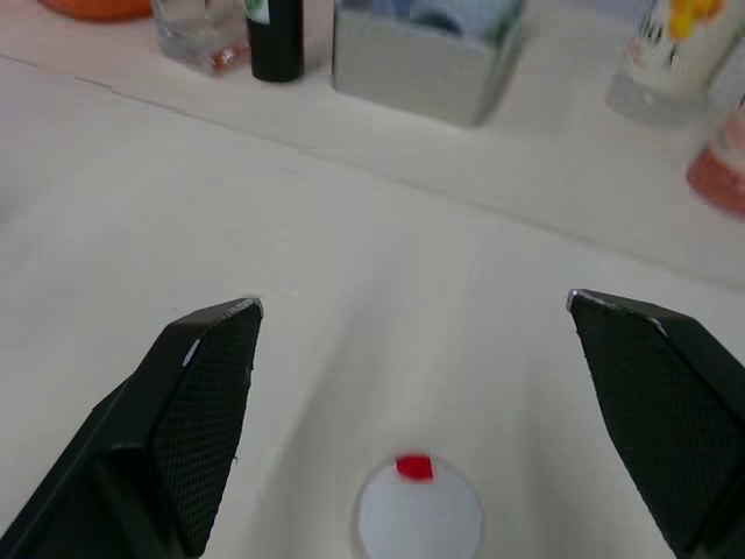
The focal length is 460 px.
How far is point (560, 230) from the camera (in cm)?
24.8
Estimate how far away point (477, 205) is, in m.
0.26
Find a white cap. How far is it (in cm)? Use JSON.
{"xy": [418, 512], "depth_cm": 13.2}
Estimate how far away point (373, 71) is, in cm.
30.1
